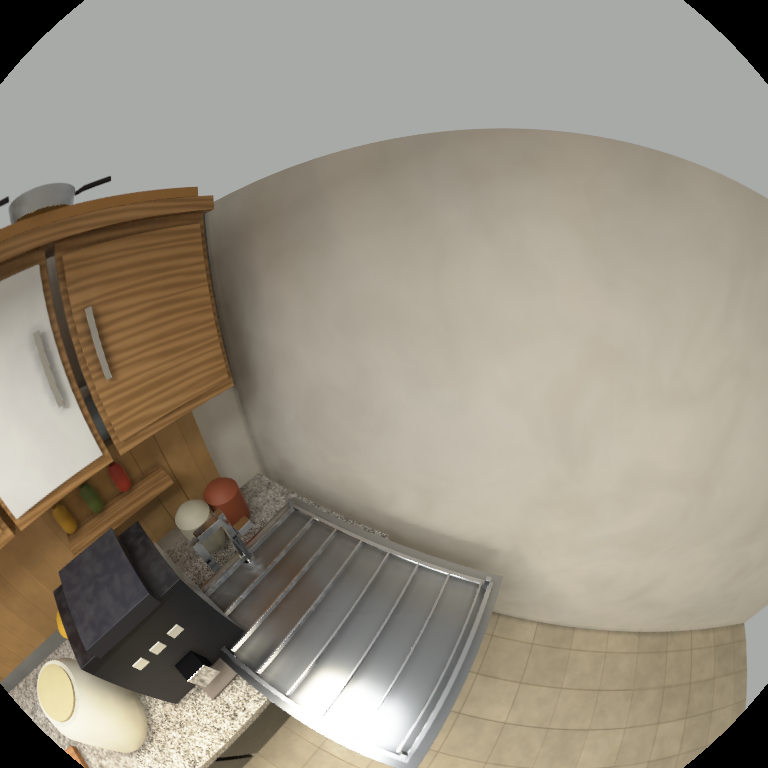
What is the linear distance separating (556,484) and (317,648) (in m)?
1.092

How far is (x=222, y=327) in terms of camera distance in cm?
148.8

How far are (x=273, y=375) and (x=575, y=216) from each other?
142.3 cm

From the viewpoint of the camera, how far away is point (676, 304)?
502mm

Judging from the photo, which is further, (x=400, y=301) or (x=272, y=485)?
(x=272, y=485)

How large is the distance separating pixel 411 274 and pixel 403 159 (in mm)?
376

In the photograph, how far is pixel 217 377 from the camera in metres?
1.090

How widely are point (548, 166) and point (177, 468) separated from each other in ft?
6.421

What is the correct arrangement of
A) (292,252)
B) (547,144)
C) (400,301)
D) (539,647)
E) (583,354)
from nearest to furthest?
1. (547,144)
2. (583,354)
3. (400,301)
4. (292,252)
5. (539,647)

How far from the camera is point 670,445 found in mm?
640

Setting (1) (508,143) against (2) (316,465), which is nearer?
(1) (508,143)

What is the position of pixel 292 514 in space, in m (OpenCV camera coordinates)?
(-0.475, 0.677, 1.371)

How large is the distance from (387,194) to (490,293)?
443 millimetres

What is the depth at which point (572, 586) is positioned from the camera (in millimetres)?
1092

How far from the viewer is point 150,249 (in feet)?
2.309

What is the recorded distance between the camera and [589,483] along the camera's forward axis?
0.854m

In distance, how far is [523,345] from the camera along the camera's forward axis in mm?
799

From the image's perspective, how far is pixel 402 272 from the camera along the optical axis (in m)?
0.882

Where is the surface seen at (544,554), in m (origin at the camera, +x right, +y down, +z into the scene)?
(0.767, 0.814, 1.091)

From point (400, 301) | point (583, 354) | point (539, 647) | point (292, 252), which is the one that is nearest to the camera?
point (583, 354)

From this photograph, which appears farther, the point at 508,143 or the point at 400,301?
the point at 400,301

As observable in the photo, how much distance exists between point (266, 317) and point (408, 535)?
53.51 inches

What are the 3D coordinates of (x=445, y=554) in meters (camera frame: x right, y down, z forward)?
(0.342, 0.947, 1.417)
